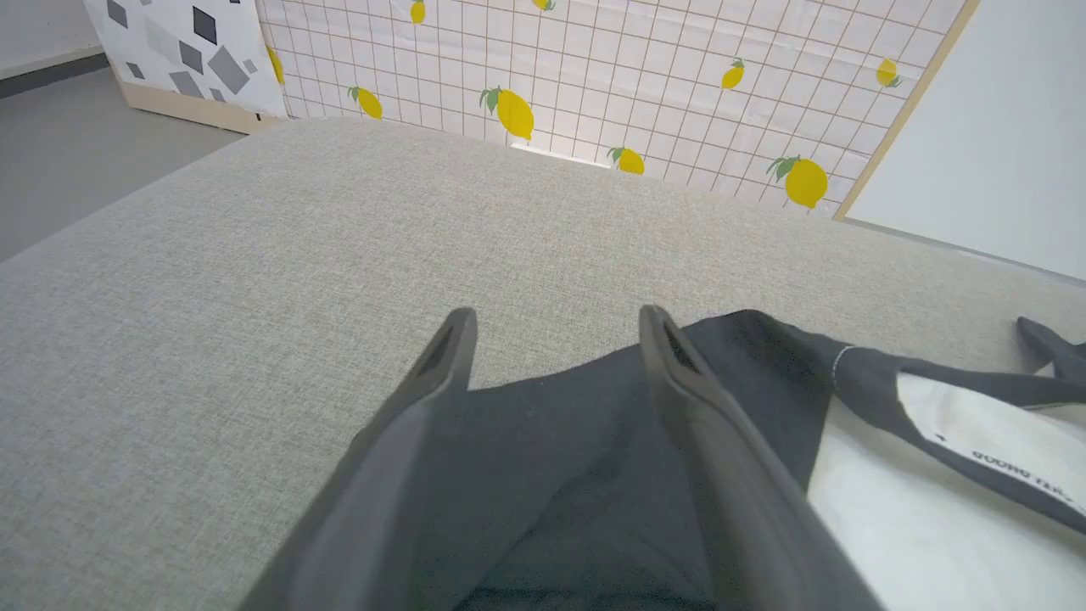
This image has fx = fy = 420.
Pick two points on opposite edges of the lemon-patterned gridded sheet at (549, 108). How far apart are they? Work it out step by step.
Physical size ~ 125.9 cm
Edges: (288, 108), (901, 108)
Size in pixels = 901 - 288 = 613 px
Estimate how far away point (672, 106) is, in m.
0.78
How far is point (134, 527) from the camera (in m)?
0.13
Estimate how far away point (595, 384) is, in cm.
18.3
